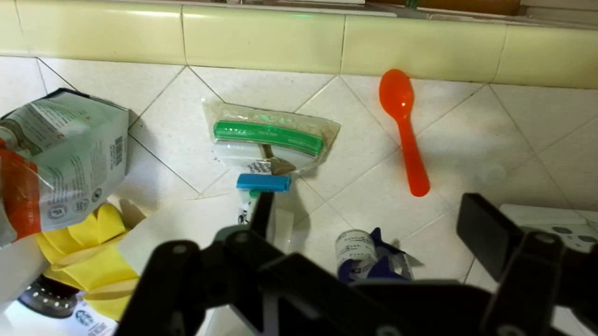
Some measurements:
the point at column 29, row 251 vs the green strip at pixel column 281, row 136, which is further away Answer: the point at column 29, row 251
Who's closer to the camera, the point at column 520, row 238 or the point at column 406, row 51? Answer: the point at column 520, row 238
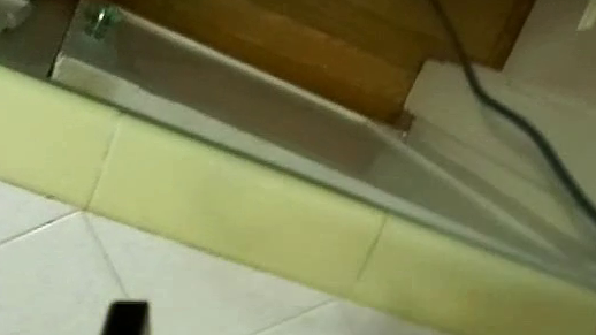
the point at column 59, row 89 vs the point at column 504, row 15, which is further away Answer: the point at column 504, row 15
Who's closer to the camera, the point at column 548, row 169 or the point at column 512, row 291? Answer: the point at column 512, row 291
